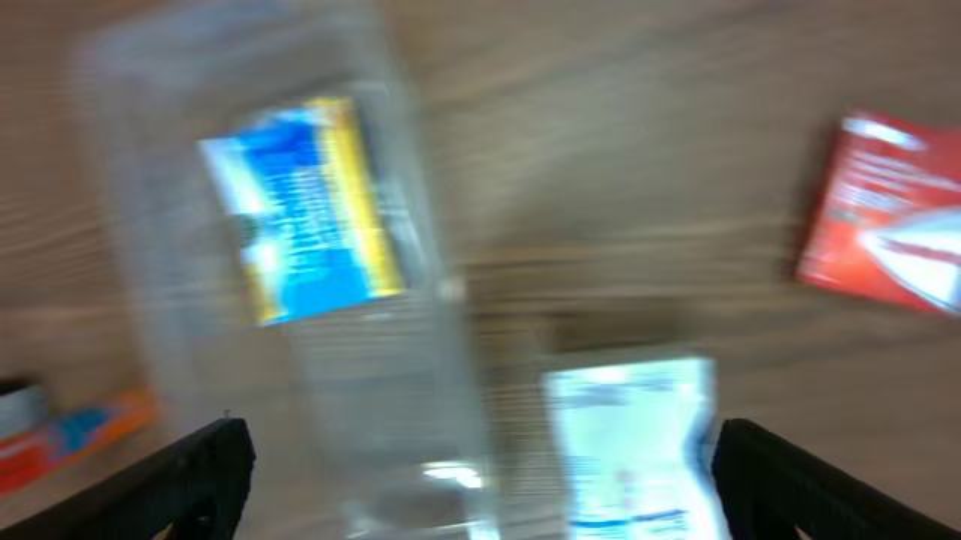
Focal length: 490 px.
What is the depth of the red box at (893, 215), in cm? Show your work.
Real span ≈ 8.5 cm
Endpoints: (877, 298), (912, 126)
Span in pixels = √((912 - 877)² + (298 - 126)²) = 176 px
Distance = focal length × real span / span in pixels = 490 × 8.5 / 176 = 23.7 cm
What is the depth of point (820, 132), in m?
0.266
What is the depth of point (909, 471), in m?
0.276
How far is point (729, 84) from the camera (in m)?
0.271
